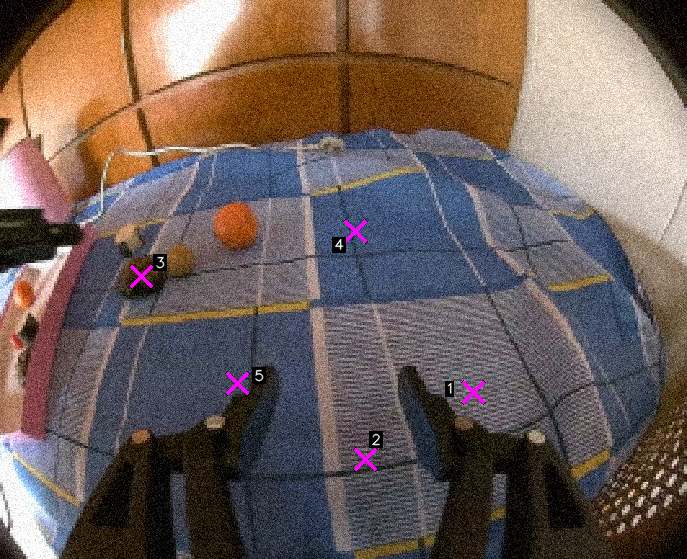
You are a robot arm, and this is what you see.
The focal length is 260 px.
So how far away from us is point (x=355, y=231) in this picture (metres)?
Approximately 0.228 metres.
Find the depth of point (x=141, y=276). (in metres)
Approximately 0.173 metres.
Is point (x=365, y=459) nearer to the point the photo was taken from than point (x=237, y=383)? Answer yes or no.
Yes.
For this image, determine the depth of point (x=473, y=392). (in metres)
Approximately 0.131 metres.
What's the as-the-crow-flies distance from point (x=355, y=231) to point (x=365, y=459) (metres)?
Approximately 0.181 metres.
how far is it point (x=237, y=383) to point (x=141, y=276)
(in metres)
Approximately 0.128 metres.
